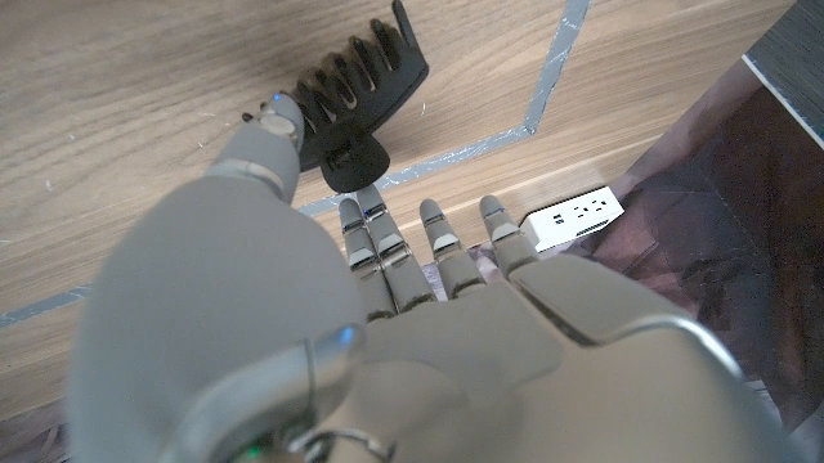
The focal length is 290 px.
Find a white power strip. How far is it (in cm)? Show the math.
Location: (580, 216)
Edge pixels: (566, 201), (578, 236)
Span in pixels = √((578 - 566)² + (236 - 201)²) = 37 px
True span ≈ 5.6 cm
Distance from the camera = focal length · true span / span in pixels = 290 · 5.6 / 37 = 43.9 cm
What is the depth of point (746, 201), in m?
0.445
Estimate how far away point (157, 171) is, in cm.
17.6
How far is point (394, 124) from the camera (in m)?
0.205
